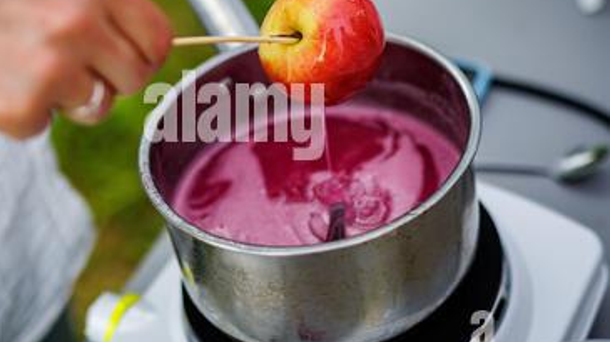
what depth is the pot rim at 316,247 at
Round it.
It's 69 cm away.
I'd like the distance from the camera to the red apple at 323,39. Round it.
Somewhere near 75 cm.
Estimate the camera's range to the stainless steel pot at 335,269. Round it.
Estimated at 71 cm.
Checking: how far is the wooden stick at 233,40 from the stainless steel pot at 335,269? Round it.
Best guess: 12 cm.
What's the camera's distance to the wooden stick at 233,40? Round it.
Looks like 73 cm.
In this picture, how far from the camera is the spot at pixel 261,135? Round it.
Maybe 89 cm.
